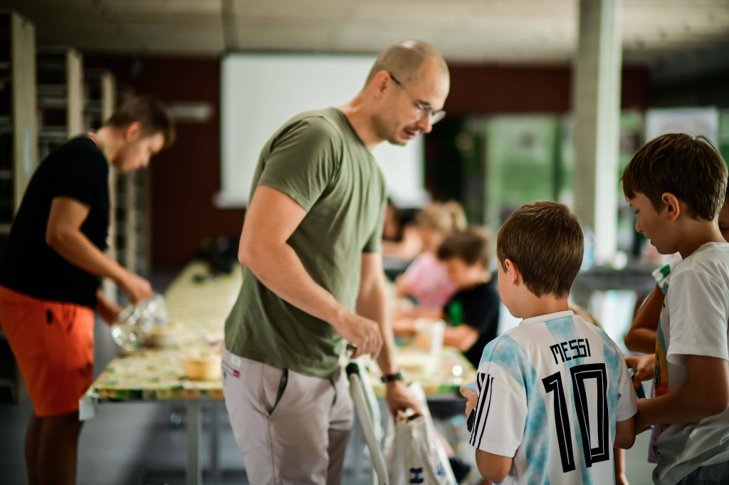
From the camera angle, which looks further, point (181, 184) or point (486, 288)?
point (181, 184)

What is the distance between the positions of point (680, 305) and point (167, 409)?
324 cm

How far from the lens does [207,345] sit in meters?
2.34

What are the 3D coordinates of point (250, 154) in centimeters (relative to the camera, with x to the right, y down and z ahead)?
(-139, -107, 773)

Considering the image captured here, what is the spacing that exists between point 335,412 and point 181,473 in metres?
1.55

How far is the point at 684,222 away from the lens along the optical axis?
1096mm

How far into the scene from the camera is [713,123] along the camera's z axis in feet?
26.2

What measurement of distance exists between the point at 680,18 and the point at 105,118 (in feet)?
20.1

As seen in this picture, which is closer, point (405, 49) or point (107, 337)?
point (405, 49)

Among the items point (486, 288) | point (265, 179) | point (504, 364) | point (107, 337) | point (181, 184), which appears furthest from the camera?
point (181, 184)

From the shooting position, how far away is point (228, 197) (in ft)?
26.9

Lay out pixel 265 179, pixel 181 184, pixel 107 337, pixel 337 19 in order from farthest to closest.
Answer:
pixel 181 184 → pixel 337 19 → pixel 107 337 → pixel 265 179

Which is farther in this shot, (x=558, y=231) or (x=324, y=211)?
(x=324, y=211)

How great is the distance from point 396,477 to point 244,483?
148 centimetres

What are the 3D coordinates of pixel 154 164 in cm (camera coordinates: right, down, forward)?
(-311, -116, 938)

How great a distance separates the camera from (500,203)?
9688mm

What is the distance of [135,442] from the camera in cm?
317

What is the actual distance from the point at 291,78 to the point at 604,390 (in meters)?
6.86

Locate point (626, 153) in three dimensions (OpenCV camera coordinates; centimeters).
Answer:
(408, -139, 988)

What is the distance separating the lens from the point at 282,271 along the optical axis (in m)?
1.28

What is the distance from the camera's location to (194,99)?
937cm

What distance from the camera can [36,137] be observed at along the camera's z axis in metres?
4.19

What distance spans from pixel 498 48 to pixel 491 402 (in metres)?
8.43
